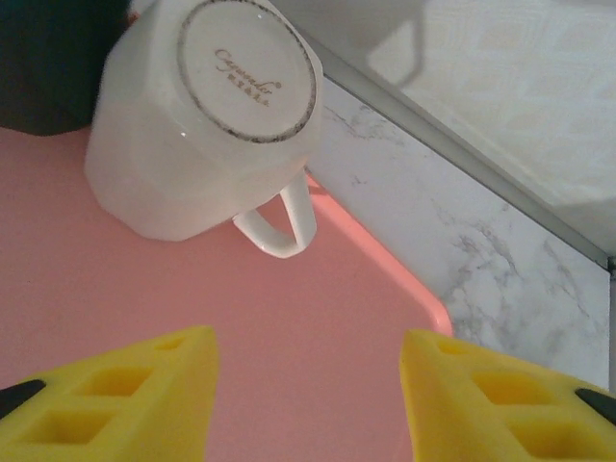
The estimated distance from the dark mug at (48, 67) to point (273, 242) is 0.127 m.
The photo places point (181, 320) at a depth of 0.202 m.
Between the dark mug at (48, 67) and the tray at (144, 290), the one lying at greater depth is the tray.
